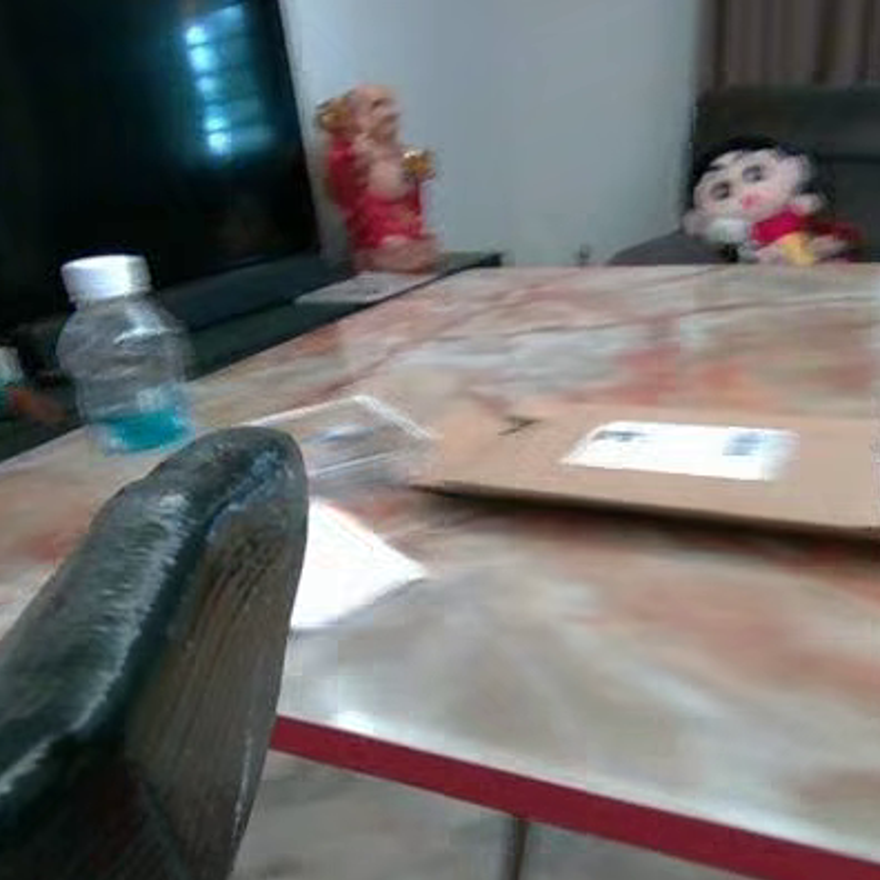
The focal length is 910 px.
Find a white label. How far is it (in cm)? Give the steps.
Position in the image: (745, 454)
Opposite edges: (579, 444), (790, 455)
Size in pixels = √((790 - 579)² + (455 - 444)²) = 211 px
Actual size ≈ 10.5 cm
Depth = focal length × actual size / size in pixels = 910 × 10.5 / 211 = 45.3 cm
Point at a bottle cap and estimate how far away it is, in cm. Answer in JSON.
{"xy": [94, 278], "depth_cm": 48.6}
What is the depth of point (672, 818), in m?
0.24
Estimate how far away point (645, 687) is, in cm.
29.8
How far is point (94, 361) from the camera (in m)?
0.48
